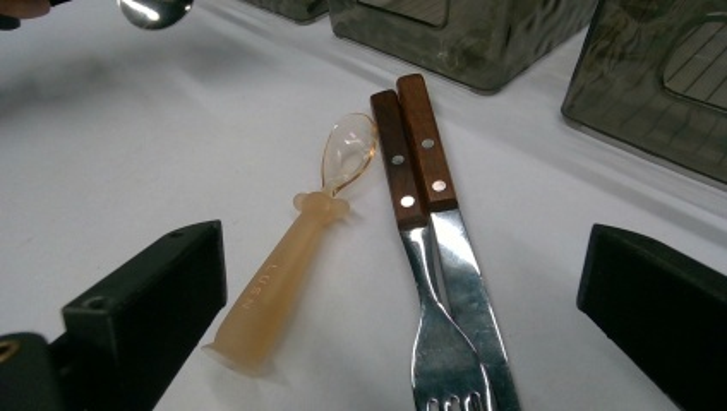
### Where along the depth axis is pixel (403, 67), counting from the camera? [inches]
Roughly 10 inches.

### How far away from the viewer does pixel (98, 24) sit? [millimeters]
Roughly 379 millimeters.

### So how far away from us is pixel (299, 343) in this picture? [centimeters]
Roughly 13 centimeters.

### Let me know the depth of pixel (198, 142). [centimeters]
Roughly 22 centimeters.

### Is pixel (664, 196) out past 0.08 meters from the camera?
Yes.

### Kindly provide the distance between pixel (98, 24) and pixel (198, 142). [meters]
Roughly 0.27 meters.

